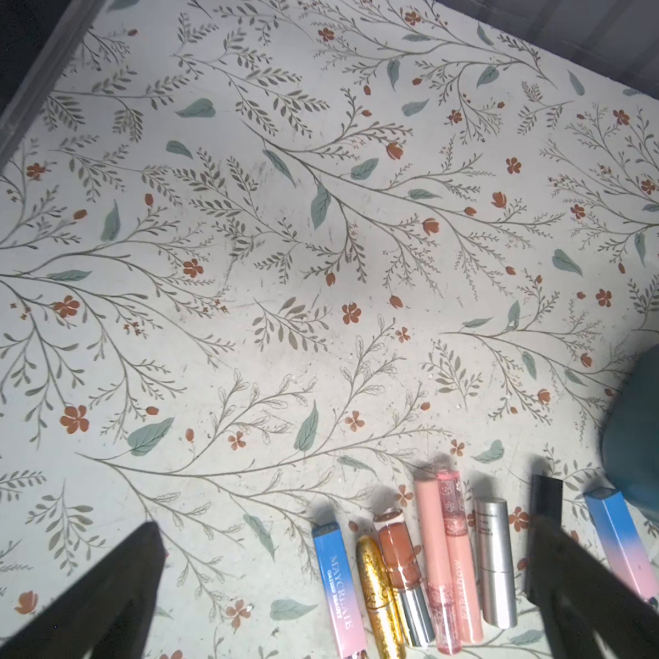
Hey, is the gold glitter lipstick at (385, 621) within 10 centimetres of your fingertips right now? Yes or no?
no
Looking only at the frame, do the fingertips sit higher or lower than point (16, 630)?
higher
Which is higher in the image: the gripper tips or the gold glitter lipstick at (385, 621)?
the gripper tips
